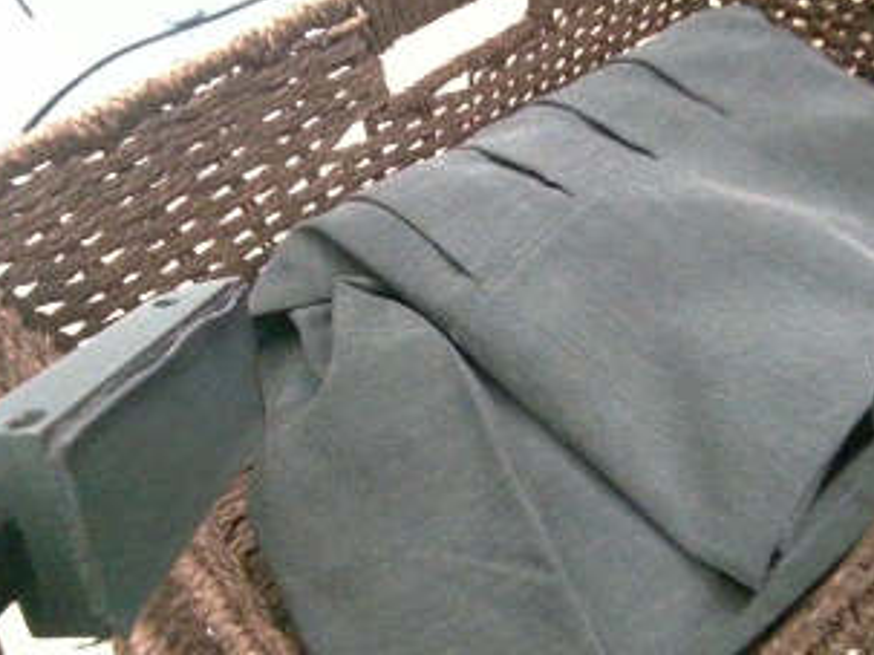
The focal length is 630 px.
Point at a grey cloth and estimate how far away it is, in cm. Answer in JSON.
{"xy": [572, 321], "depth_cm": 20.7}
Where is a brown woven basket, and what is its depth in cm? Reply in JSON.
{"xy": [148, 200], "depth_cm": 20.2}
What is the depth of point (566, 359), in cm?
20.0
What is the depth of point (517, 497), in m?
0.167
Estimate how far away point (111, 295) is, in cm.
21.4
